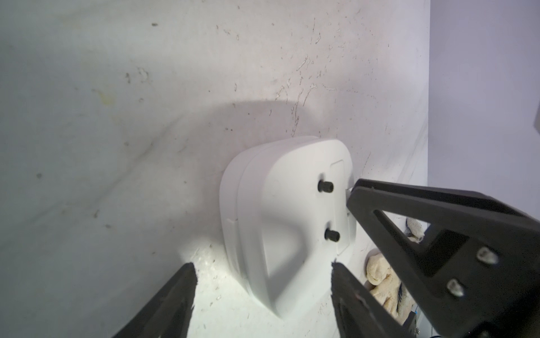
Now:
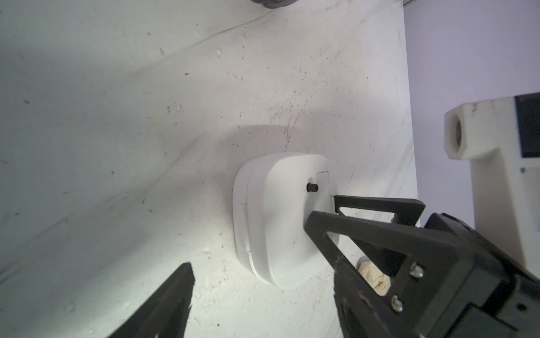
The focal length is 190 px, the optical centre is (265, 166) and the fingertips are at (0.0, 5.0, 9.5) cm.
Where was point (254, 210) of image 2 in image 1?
[249, 225]
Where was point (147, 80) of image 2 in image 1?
[90, 30]
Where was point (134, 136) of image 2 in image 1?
[72, 119]
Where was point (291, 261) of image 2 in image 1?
[301, 285]
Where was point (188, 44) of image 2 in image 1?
out of view
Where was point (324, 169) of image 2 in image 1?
[339, 158]
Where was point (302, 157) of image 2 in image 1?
[315, 145]
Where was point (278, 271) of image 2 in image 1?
[284, 300]
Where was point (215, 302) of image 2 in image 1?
[206, 328]
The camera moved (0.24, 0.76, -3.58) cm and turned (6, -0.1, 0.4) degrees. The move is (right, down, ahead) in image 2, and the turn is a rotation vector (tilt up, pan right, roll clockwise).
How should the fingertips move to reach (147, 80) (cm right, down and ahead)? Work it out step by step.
Match in image 1: (90, 30)
Lens distortion: small
Corrected for the turn = (90, 30) rotated by (-6, 0.1, -0.4) degrees = (101, 59)
Shift in x = 101 - 147 = -46 px
Pixels from centre = 101 - 265 = -164 px
Depth = (focal length * move right - pixels from centre * move ahead) / shift = (190 * 0.24 - (-164) * (-3.58)) / (-46) = (45.6 - 587.12) / (-46) = -541.52 / (-46) = 11.8 cm
Right of the camera ~ -7.3 cm
Down from the camera ~ -5.0 cm
From the fingertips = (right, down, depth) - fingertips = (-7.3, -5.0, 11.8) - (0.0, 5.0, 9.5) = (-7.3, -10.0, 2.3) cm
Would the fingertips close on that exact spot? no
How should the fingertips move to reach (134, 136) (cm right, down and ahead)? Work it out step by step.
Match in image 1: (72, 119)
Lens distortion: small
Corrected for the turn = (72, 119) rotated by (-6, 0.1, -0.4) degrees = (76, 141)
Shift in x = 76 - 134 = -58 px
Pixels from centre = 76 - 265 = -189 px
Depth = (focal length * move right - pixels from centre * move ahead) / shift = (190 * 0.24 - (-189) * (-3.58)) / (-58) = (45.6 - 676.62) / (-58) = -631.02 / (-58) = 10.9 cm
Right of the camera = (x - centre x) * depth / focal length = (134 - 265) * 10.9 / 190 = -7.5 cm
Down from the camera = (y - centre y) * depth / focal length = (136 - 166) * 10.9 / 190 = -1.7 cm
From the fingertips = (right, down, depth) - fingertips = (-7.5, -1.7, 10.9) - (0.0, 5.0, 9.5) = (-7.5, -6.7, 1.4) cm
Would the fingertips close on that exact spot? no
